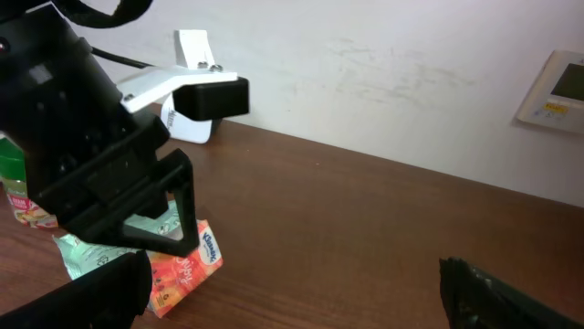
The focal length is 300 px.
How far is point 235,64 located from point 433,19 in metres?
0.371

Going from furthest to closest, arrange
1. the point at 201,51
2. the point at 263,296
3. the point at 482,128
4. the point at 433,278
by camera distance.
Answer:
the point at 482,128 > the point at 433,278 > the point at 263,296 > the point at 201,51

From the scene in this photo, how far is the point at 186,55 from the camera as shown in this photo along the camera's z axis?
0.197 m

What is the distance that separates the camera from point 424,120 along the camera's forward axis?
58.3 cm

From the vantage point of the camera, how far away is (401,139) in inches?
23.94

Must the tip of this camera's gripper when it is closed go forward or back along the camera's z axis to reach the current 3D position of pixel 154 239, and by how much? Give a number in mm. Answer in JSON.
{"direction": "forward", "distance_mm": 93}

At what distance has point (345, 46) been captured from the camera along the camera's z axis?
548mm

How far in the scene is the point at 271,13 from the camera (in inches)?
21.41

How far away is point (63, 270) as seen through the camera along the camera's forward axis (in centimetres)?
26.9

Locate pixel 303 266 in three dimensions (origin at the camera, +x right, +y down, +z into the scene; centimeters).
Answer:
(1.6, 11.4, 32.7)

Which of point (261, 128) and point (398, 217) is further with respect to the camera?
point (261, 128)

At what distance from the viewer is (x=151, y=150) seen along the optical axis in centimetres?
16.3

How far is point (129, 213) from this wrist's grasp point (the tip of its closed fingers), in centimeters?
10.9

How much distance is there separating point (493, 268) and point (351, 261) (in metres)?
0.199

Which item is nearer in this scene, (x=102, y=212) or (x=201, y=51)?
(x=102, y=212)

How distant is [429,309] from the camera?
0.308 m

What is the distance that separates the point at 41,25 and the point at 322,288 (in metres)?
0.298

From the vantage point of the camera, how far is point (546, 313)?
61mm

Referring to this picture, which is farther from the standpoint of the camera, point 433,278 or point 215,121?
point 215,121

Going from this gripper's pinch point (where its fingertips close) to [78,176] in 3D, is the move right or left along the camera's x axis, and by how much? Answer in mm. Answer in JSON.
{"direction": "left", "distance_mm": 101}

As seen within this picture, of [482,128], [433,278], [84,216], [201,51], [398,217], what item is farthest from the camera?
[482,128]

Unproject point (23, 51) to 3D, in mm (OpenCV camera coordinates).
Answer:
(-115, -48, 127)

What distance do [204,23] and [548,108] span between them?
0.655 metres

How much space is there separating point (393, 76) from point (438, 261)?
341 millimetres

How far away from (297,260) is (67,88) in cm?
26.8

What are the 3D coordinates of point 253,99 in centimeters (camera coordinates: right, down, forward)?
(-7.6, -13.5, 62.3)

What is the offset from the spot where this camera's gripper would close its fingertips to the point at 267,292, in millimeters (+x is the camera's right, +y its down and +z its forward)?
(-21, 92, 194)
